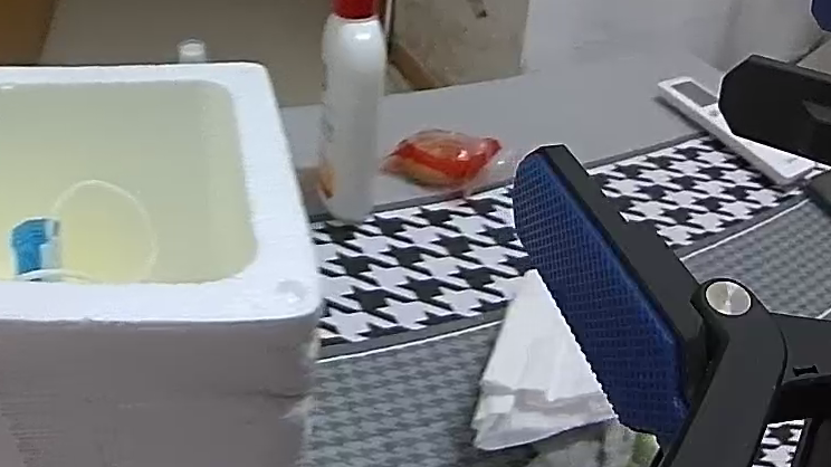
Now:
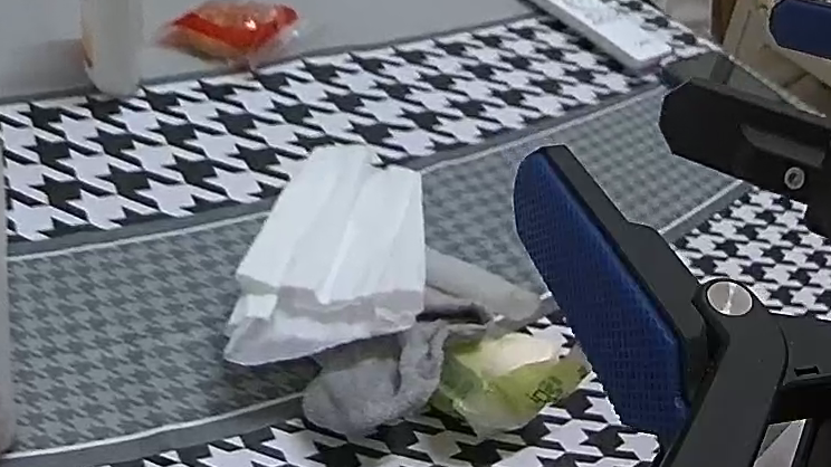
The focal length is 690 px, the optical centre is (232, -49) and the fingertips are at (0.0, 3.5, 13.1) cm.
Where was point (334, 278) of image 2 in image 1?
[557, 380]
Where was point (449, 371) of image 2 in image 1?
[638, 449]
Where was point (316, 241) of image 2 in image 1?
[543, 351]
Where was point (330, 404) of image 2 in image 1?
out of view
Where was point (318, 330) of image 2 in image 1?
[545, 421]
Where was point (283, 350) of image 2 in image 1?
[517, 437]
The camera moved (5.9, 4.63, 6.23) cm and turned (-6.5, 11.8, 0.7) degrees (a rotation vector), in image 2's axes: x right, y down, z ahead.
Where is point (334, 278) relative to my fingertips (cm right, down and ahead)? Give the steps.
Same point in image 1: (557, 380)
Lens distortion: too large to triangulate
Depth ≈ 23.3 cm
Right of the camera ≈ 3.8 cm
Down from the camera ≈ 12.1 cm
Offset = (right, down, depth) - fingertips = (3.8, 12.1, 23.3) - (0.0, 3.5, 13.1) = (3.8, 8.6, 10.2) cm
Between the fingers? no
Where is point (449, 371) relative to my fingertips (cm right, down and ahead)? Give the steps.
Same point in image 1: (638, 449)
Lens distortion: too large to triangulate
Depth ≈ 20.6 cm
Right of the camera ≈ 7.8 cm
Down from the camera ≈ 15.1 cm
Offset = (right, down, depth) - fingertips = (7.8, 15.1, 20.6) - (0.0, 3.5, 13.1) = (7.8, 11.6, 7.5) cm
Between the fingers? no
